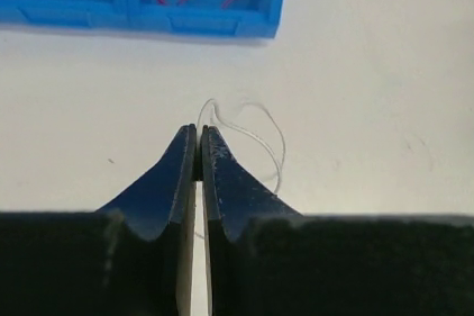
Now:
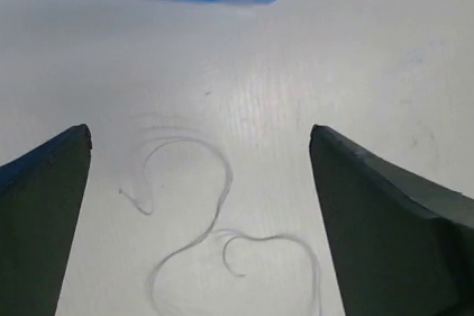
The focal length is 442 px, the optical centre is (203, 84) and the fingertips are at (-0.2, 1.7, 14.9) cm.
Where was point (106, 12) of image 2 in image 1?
[158, 52]
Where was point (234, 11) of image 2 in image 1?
[248, 50]
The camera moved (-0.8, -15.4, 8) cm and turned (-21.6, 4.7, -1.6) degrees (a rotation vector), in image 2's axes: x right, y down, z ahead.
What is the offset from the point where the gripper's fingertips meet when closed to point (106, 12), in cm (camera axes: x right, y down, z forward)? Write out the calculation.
Match in image 1: (158, 52)
Lens distortion: small
Corrected for the turn = (158, 52) rotated by (21.6, -4.7, 1.6) degrees = (117, -133)
Disparity in y = -133 − 12 = -145 px
Pixels from centre = -133 − 84 = -217 px
Depth = (focal length × move down − pixels from centre × move ahead) ÷ disparity = (442 × (-15.4) − (-217) × 8) ÷ (-145) = (-6806.8 − (-1736)) ÷ (-145) = -5070.8 ÷ (-145) = 35.0 cm
Right of the camera = (x − centre x) × depth ÷ focal length = (106 − 203) × 35.0 ÷ 442 = -7.7 cm
Down from the camera = (y − centre y) × depth ÷ focal length = (12 − 84) × 35.0 ÷ 442 = -5.7 cm
From the fingertips = (right, down, depth) − fingertips = (-7.7, -5.7, 35.0) − (-0.2, 1.7, 14.9) = (-7.5, -7.4, 20.1) cm
Between the fingers? no
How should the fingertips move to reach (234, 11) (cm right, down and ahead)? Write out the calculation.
Match in image 1: (248, 50)
Lens distortion: small
Corrected for the turn = (248, 50) rotated by (21.6, -4.7, 1.6) degrees = (218, -130)
Disparity in y = -130 − 11 = -141 px
Pixels from centre = -130 − 84 = -214 px
Depth = (focal length × move down − pixels from centre × move ahead) ÷ disparity = (442 × (-15.4) − (-214) × 8) ÷ (-141) = (-6806.8 − (-1712)) ÷ (-141) = -5094.8 ÷ (-141) = 36.1 cm
Right of the camera = (x − centre x) × depth ÷ focal length = (234 − 203) × 36.1 ÷ 442 = 2.5 cm
Down from the camera = (y − centre y) × depth ÷ focal length = (11 − 84) × 36.1 ÷ 442 = -6.0 cm
From the fingertips = (right, down, depth) − fingertips = (2.5, -6.0, 36.1) − (-0.2, 1.7, 14.9) = (2.7, -7.7, 21.2) cm
Between the fingers? no
